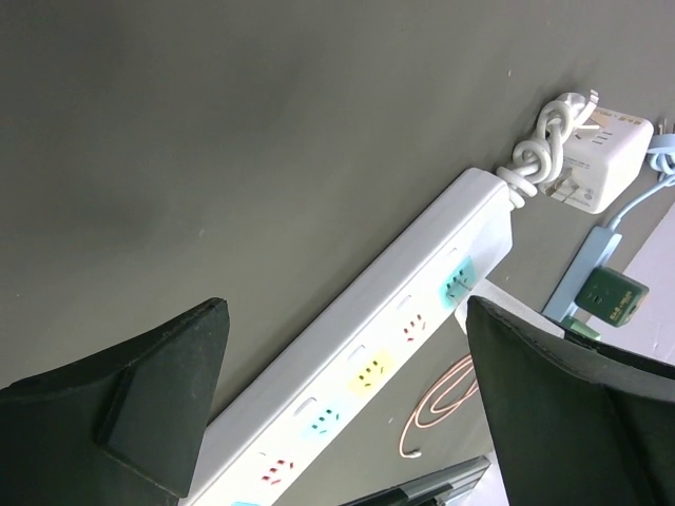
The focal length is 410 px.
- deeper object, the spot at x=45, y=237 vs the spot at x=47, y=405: the spot at x=45, y=237
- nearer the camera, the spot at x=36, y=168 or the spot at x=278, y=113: the spot at x=36, y=168
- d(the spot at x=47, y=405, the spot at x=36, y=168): 0.09 m
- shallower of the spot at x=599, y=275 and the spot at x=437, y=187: the spot at x=437, y=187
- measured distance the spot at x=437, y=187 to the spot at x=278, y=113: 0.13 m
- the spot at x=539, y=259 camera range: 0.45 m
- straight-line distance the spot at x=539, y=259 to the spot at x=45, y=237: 0.45 m
